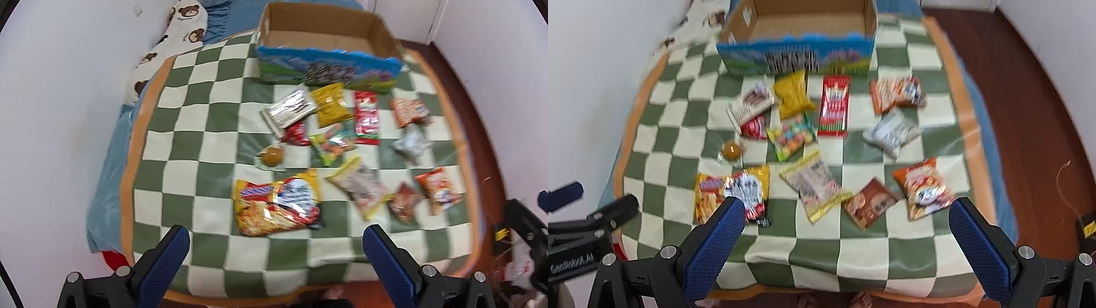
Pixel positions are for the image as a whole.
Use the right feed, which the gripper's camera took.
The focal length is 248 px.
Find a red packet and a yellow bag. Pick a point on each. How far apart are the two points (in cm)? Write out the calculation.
Red packet: pixel (835, 105), depth ≈ 51.0 cm
Yellow bag: pixel (792, 94), depth ≈ 51.0 cm
Offset in the image plane ≈ 9.2 cm
Depth offset = 51.0 − 51.0 = 0.0 cm
Straight-line distance = √(offset in the image plane² + depth offset²) = √(9.2² + 0.0²) = 9.2 cm
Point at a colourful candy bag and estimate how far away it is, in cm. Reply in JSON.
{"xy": [792, 137], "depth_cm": 48.4}
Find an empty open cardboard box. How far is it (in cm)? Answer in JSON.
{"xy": [800, 17], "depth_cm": 66.4}
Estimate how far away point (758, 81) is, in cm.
54.6
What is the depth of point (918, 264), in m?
0.334
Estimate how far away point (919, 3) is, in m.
2.018
